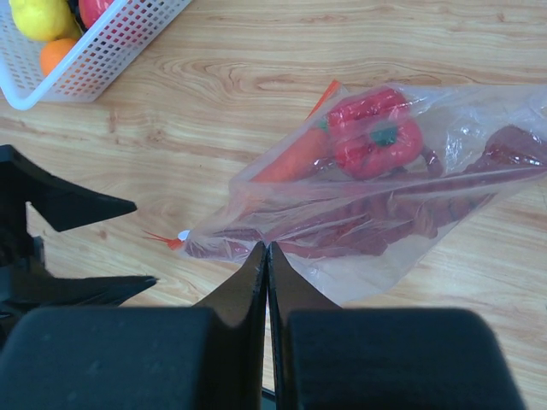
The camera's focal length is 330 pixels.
<question>whats closer to the camera the surface at <144, 220> or the red pepper at <376, 128>
Return JSON.</question>
<answer>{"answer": "red pepper at <376, 128>"}</answer>
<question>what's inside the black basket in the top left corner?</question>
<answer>the basket is actually white, and it has yellow, orange and red produce in it.</answer>
<question>For the surface at <190, 88> and the surface at <41, 169>, whose distance to the camera is larger? Return JSON.</question>
<answer>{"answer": "surface at <190, 88>"}</answer>
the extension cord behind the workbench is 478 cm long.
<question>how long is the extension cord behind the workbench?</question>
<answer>it's 478 cm long.</answer>
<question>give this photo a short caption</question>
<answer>bagged produce on a wood-grain surface</answer>
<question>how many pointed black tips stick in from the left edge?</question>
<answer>there are two.</answer>
